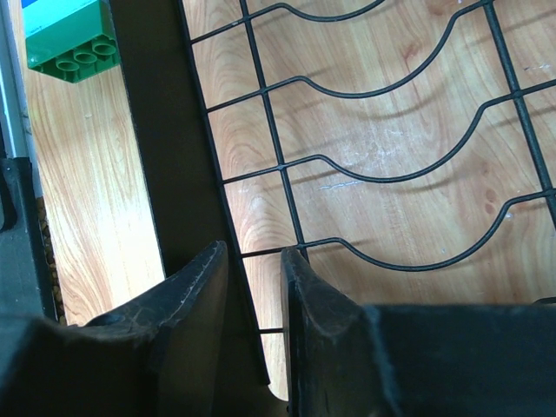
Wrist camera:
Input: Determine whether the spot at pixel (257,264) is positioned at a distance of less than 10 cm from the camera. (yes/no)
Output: no
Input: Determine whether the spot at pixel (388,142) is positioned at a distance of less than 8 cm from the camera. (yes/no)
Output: no
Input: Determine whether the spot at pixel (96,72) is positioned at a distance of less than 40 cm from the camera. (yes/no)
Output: yes
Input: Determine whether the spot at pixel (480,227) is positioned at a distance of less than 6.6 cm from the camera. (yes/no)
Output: no
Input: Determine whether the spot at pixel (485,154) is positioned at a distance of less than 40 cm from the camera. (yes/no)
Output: yes
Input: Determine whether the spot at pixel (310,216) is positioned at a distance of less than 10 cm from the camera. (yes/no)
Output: no
